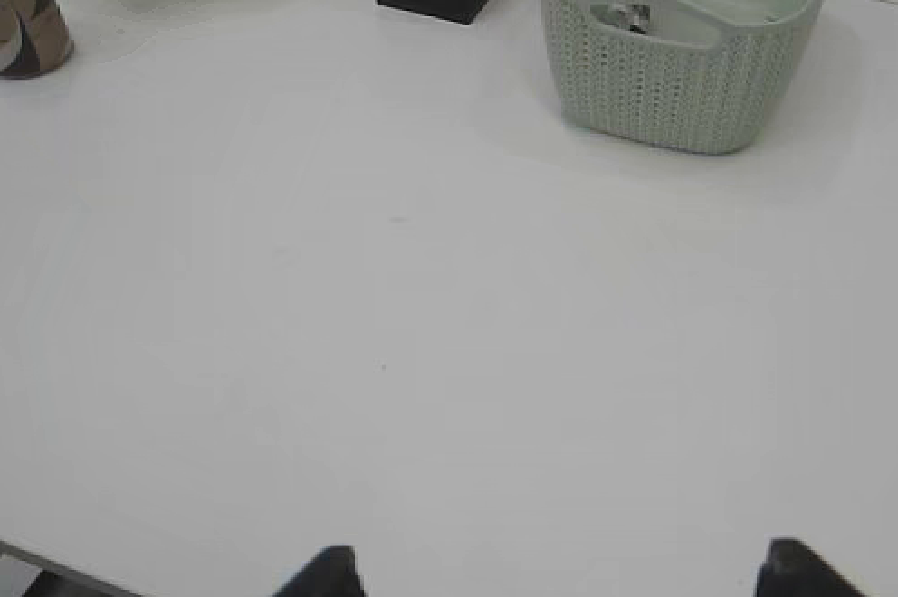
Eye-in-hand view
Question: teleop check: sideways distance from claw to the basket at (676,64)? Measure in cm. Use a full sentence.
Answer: Measured sideways from the fingers, the position of the basket is 7.1 centimetres right.

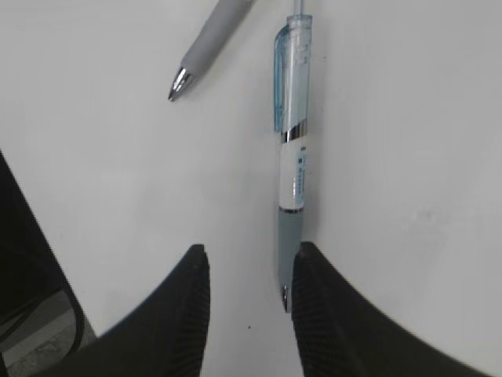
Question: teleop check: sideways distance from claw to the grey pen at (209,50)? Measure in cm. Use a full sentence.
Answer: Measured sideways from the fingers, the position of the grey pen at (209,50) is 1.5 centimetres left.

